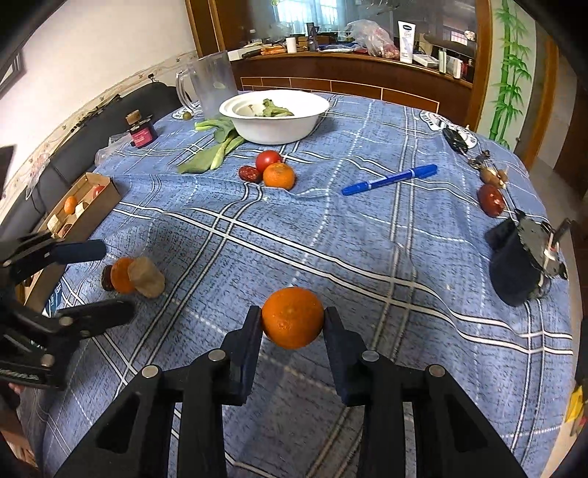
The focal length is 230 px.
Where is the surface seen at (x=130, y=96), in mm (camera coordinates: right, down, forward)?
(-927, -912, 816)

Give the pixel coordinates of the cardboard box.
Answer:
(86, 199)

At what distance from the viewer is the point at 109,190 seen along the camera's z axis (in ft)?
0.802

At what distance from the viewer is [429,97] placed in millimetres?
502

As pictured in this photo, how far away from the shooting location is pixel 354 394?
0.207 ft

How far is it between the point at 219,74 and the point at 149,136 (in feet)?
0.736

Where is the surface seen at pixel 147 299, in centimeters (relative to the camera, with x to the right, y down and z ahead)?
(-12.7, 4.0, 16.8)

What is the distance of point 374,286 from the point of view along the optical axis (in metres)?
0.152

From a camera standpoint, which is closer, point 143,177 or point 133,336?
point 133,336

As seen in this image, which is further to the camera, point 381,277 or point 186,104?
point 186,104

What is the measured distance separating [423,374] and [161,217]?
244 millimetres

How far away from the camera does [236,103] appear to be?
0.279 m

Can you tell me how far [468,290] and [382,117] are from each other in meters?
0.321

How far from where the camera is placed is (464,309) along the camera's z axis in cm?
12.7

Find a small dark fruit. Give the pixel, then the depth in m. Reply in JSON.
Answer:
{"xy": [107, 278], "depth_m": 0.169}

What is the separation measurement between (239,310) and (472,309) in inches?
6.88

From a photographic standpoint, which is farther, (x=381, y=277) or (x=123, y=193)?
(x=123, y=193)

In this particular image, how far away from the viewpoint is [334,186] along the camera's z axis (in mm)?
214

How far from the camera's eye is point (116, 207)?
26.4 cm

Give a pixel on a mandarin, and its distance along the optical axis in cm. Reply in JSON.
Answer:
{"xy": [293, 323], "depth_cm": 10.4}
